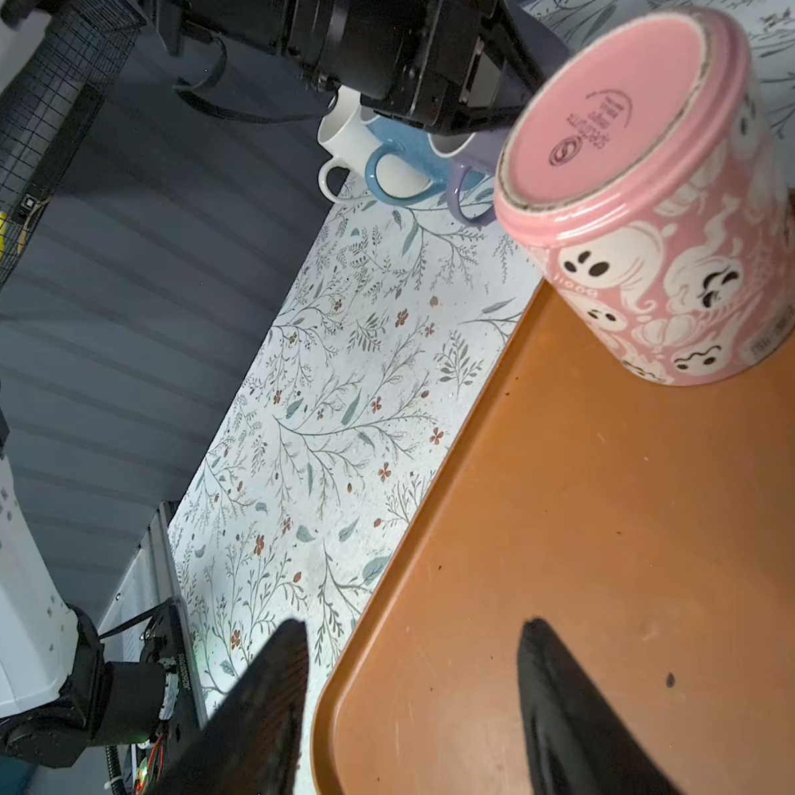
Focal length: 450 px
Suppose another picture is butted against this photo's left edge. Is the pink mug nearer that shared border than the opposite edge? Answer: No
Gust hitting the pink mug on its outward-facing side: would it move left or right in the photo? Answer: Left
